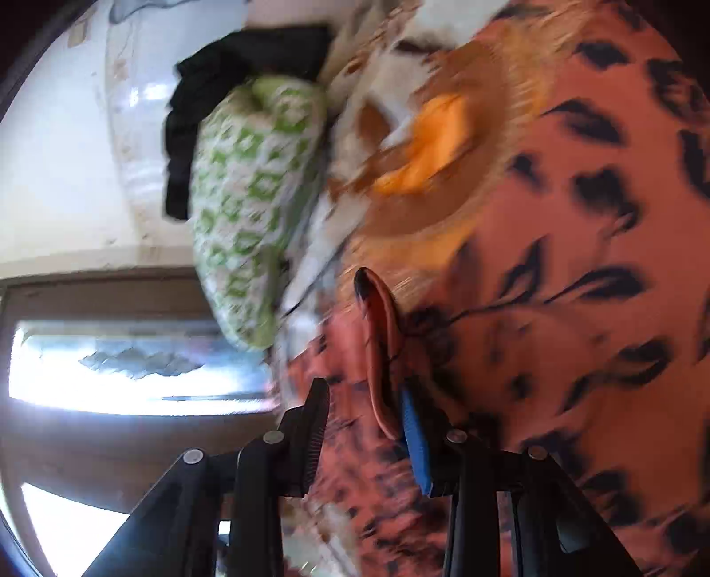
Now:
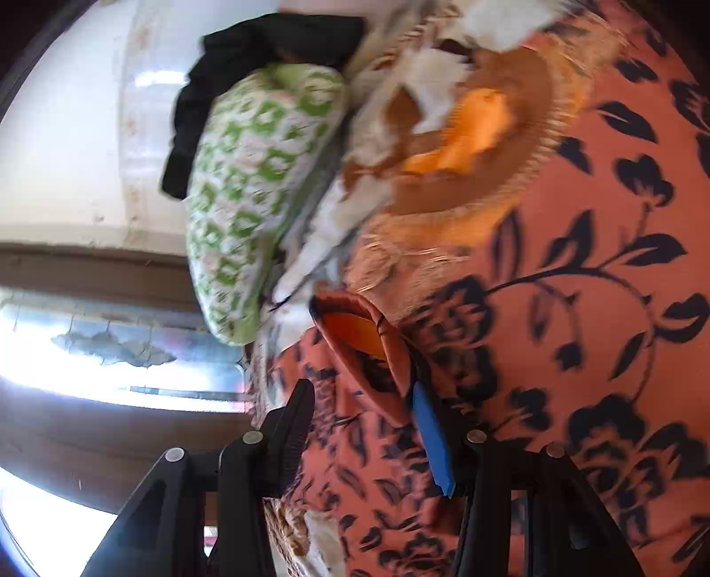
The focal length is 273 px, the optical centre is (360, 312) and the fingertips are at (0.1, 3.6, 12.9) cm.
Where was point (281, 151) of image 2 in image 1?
[266, 173]
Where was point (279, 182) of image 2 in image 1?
[271, 200]
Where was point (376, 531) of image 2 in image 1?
[373, 519]
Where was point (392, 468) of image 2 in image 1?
[383, 464]
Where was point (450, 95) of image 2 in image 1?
[415, 101]
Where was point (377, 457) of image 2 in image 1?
[373, 457]
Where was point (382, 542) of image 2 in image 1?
[379, 529]
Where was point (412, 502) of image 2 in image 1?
[401, 498]
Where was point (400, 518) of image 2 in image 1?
[392, 510]
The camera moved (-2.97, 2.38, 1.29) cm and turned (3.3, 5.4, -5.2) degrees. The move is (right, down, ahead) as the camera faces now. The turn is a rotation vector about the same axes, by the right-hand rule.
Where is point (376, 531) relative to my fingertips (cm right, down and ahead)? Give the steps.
Match in image 1: (373, 519)
Lens distortion: too large to triangulate
Depth ≈ 13.5 cm
Right of the camera ≈ 1.0 cm
Down from the camera ≈ 14.2 cm
From the fingertips = (right, down, depth) − fingertips = (1.0, 14.2, 13.5) − (0.1, 3.6, 12.9) = (0.9, 10.6, 0.6) cm
Would closing now pinch that exact spot? no
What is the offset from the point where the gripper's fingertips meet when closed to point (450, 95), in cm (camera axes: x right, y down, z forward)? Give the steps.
Match in image 1: (415, 101)
Lens distortion: too large to triangulate
Depth ≈ 14.7 cm
Right of the camera ≈ 6.8 cm
Down from the camera ≈ -16.2 cm
From the fingertips = (right, down, depth) − fingertips = (6.8, -16.2, 14.7) − (0.1, 3.6, 12.9) = (6.7, -19.8, 1.8) cm
Would closing now pinch that exact spot? no
